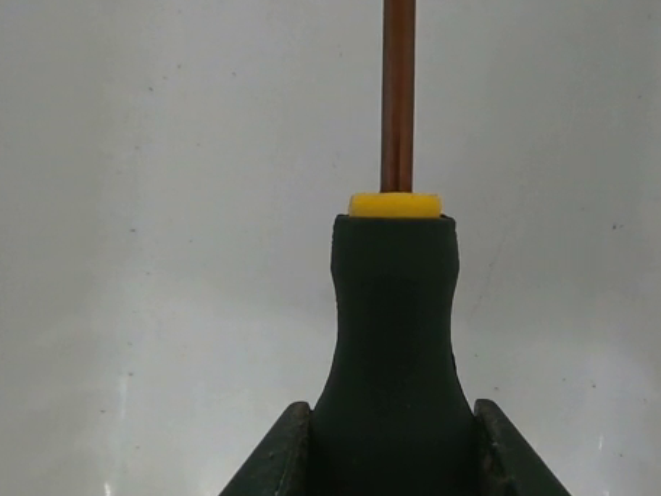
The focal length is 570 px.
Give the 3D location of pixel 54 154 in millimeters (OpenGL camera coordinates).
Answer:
(-76, 26, -162)

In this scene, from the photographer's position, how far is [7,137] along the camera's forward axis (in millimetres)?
164

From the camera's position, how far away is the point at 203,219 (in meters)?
0.154

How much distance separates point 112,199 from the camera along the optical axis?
159 mm

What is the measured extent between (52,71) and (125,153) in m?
0.032

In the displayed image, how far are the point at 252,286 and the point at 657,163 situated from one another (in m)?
0.110

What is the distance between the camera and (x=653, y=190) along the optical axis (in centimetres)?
13.8

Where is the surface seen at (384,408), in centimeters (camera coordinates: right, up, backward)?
(0.7, -2.1, -7.6)

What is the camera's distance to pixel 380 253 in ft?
0.261

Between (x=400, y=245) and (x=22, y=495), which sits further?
(x=22, y=495)

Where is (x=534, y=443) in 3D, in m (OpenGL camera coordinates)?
(0.053, -0.051, -0.144)

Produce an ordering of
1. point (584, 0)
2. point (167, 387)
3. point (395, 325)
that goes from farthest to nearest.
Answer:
point (167, 387) > point (584, 0) > point (395, 325)

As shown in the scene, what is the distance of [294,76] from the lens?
0.149 m

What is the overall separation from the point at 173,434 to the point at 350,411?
0.096 m

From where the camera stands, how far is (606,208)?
13.9cm

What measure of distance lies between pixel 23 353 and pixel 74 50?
85 millimetres

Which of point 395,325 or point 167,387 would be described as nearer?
point 395,325

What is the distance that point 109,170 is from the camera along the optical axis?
0.159 metres

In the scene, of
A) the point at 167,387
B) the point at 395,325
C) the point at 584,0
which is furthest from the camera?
the point at 167,387

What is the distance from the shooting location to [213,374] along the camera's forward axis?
0.156 metres

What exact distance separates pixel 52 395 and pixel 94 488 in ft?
0.091

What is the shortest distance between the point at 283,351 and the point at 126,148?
0.226 feet

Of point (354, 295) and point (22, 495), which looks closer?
point (354, 295)
